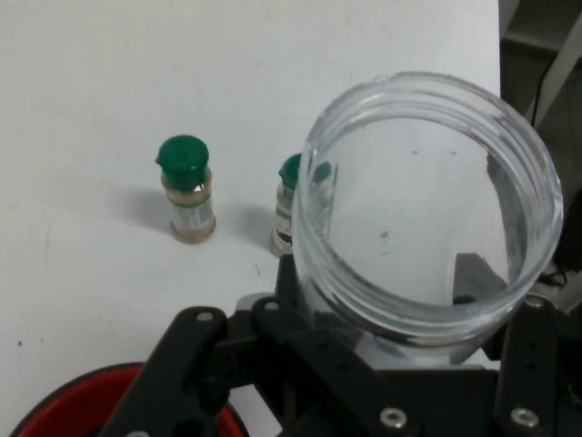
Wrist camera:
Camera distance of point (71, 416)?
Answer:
Approx. 35.1 cm.
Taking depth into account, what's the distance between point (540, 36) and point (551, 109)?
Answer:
Approx. 23.6 cm.
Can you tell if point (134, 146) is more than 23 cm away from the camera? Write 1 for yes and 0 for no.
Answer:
1
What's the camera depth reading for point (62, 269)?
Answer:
Approx. 45.1 cm.
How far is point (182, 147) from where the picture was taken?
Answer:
Approx. 40.0 cm.
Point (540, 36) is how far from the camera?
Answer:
Approx. 119.5 cm.
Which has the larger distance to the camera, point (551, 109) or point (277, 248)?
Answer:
Point (551, 109).
